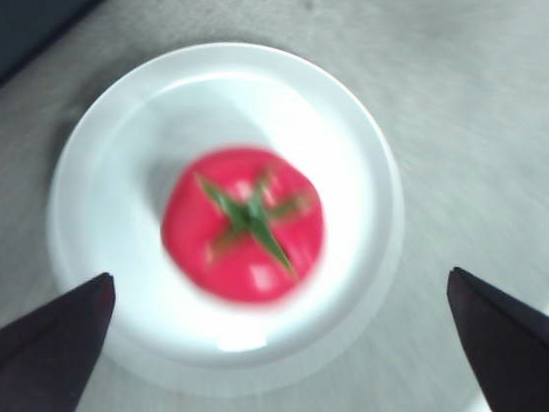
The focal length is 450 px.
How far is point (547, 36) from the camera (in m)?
0.301
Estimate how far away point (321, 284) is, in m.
0.265
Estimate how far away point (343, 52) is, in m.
0.272
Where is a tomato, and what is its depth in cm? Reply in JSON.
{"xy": [243, 227], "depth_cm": 20.8}
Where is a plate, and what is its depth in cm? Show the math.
Location: (202, 98)
Edges: (126, 74), (327, 361)
Span in pixels = √((327 − 126)² + (361 − 74)²) = 350 px
True span ≈ 19.8 cm
Depth = focal length × true span ÷ span in pixels = 450 × 19.8 ÷ 350 = 25.5 cm
